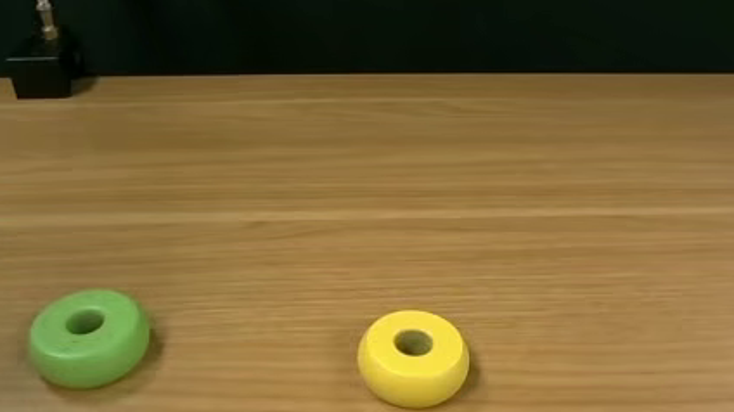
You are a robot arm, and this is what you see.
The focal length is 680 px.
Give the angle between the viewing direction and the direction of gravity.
58 deg

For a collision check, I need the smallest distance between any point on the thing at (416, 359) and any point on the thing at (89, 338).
9.5 cm

